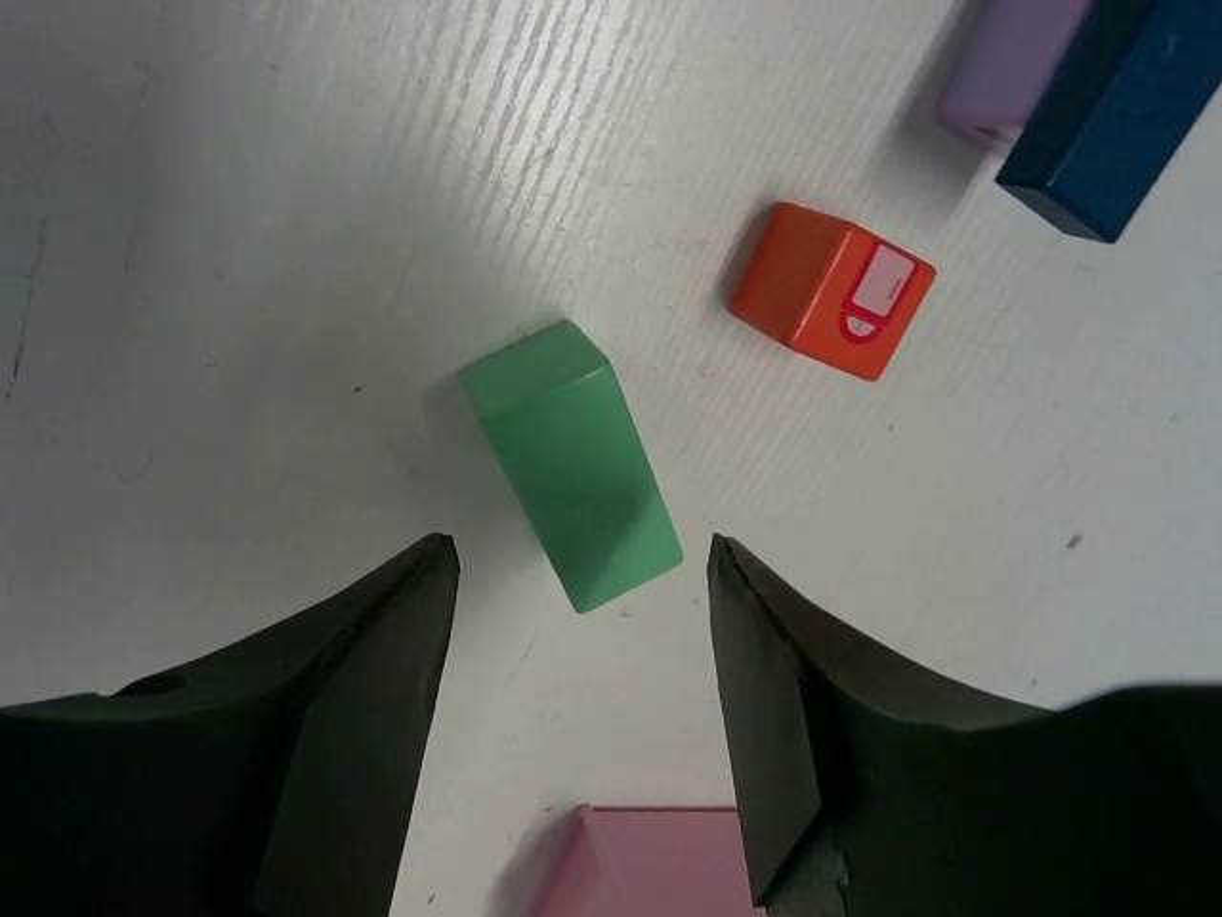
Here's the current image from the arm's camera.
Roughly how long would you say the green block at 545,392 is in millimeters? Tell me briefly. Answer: In the real world, the longest dimension of the green block at 545,392 is about 63mm.
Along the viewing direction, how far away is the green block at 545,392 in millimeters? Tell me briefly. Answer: The green block at 545,392 appears at a camera distance of 149mm.
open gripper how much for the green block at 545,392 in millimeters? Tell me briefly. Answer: The green block at 545,392 measures 28mm across.
